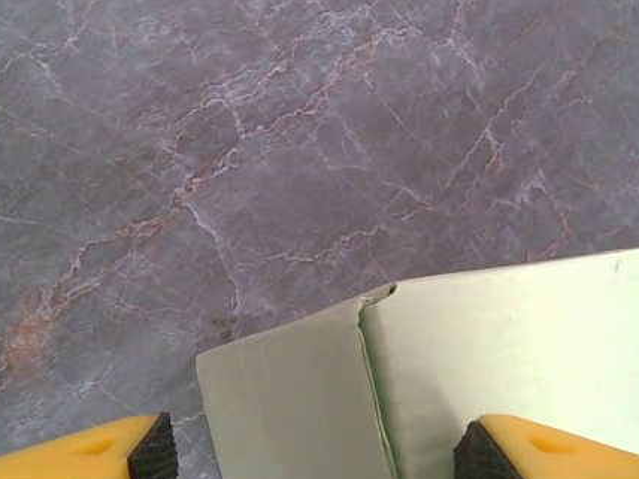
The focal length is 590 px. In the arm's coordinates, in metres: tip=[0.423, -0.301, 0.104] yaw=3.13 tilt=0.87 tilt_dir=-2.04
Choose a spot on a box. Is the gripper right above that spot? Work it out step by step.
Box: at (557, 346)
Spot straight below the gripper: (178, 429)
Offset right in the image ≈ 0.045 m
Offset up in the image ≈ 0.016 m
Image right, in the arm's axes = (cos(yaw), sin(yaw)) = (cos(3.13), sin(3.13)) = (-1.000, 0.012)
Image up, in the arm's axes = (-sin(yaw), cos(yaw)) = (-0.012, -1.000)
Move = offset right × image right + offset up × image up = 0.045 × (-1.000, 0.012) + 0.016 × (-0.012, -1.000) = (-0.045, -0.015) m
New position = tip + move = (0.423, -0.301) + (-0.045, -0.015) = (0.378, -0.316) m
Distance to move = √((-0.045)² + (-0.015)²) = 0.047 m
Lined up (within 0.02 m)? 0.047 ≥ 0.02, so no
